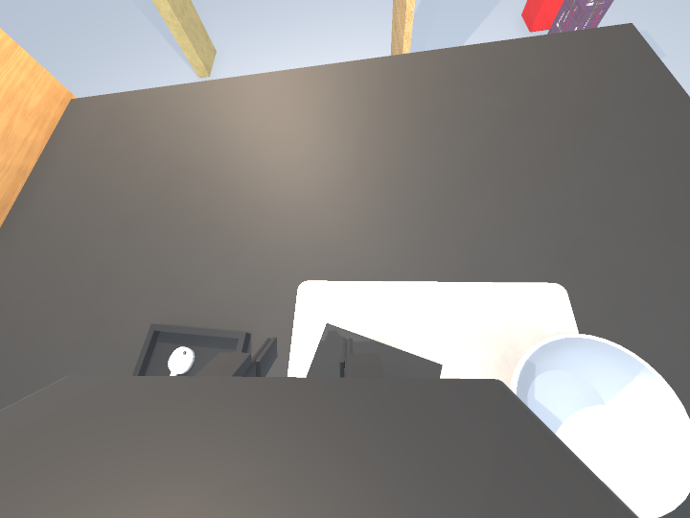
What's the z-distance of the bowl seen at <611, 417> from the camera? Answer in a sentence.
The camera is separated from the bowl seen at <611, 417> by 22.6 cm.
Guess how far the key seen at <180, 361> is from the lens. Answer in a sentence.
The range from the camera to the key seen at <180, 361> is 28.5 cm.
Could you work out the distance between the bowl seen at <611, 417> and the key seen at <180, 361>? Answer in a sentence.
The key seen at <180, 361> lies at a distance from the bowl seen at <611, 417> of about 40.7 cm.
